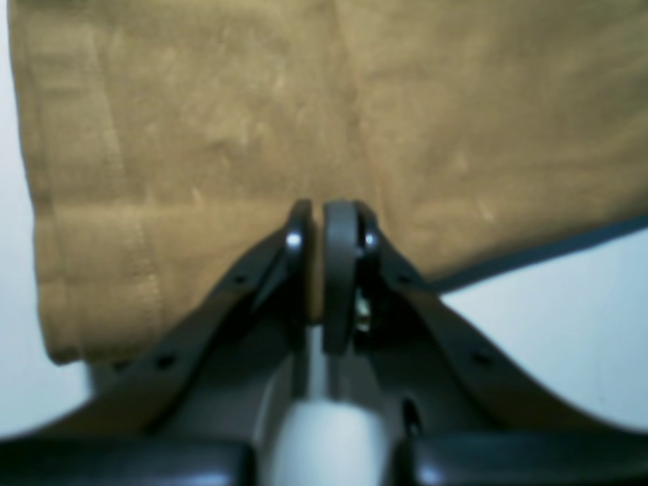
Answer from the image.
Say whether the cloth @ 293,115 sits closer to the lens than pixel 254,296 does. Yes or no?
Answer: No.
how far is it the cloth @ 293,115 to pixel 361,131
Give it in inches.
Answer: 1.0 inches.
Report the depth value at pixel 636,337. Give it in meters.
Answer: 0.147 meters.
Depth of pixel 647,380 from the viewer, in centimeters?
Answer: 14.4 centimeters.
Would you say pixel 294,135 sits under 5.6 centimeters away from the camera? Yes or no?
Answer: No.
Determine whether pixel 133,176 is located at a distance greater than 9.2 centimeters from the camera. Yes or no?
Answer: Yes.
